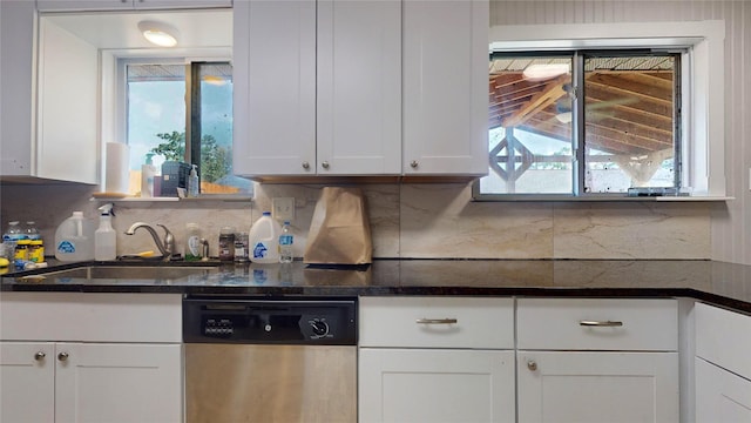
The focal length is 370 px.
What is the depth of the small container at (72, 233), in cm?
184.8
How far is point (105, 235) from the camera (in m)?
1.866
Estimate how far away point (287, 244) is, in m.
1.781
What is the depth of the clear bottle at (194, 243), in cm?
186.3
